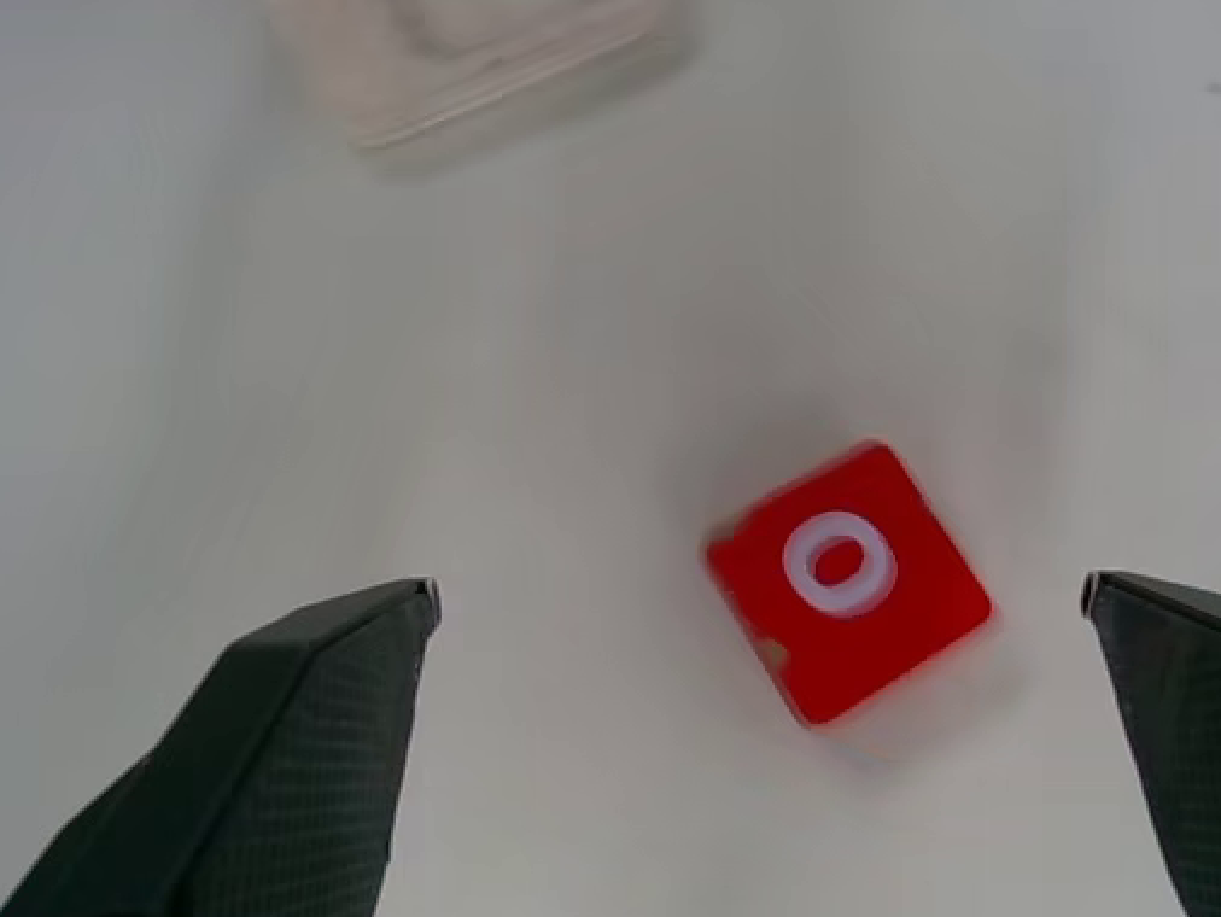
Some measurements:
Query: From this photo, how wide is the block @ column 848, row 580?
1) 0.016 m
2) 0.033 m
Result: 2) 0.033 m
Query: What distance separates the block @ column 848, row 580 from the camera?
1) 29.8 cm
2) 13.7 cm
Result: 2) 13.7 cm
